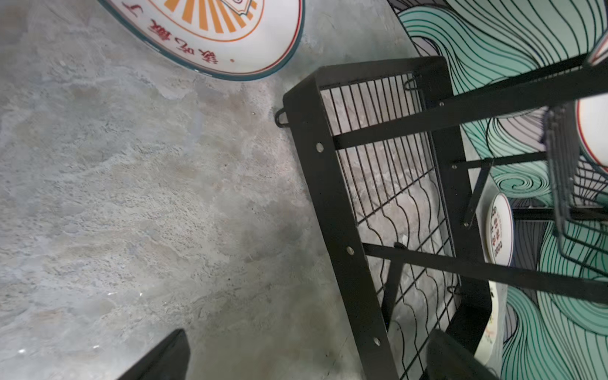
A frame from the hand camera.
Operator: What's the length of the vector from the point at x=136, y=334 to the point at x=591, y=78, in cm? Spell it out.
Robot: twenty-nine centimetres
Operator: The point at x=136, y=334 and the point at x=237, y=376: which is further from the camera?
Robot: the point at x=237, y=376
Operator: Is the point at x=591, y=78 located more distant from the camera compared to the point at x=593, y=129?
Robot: no
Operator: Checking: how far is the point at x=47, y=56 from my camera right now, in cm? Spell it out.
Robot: sixteen centimetres
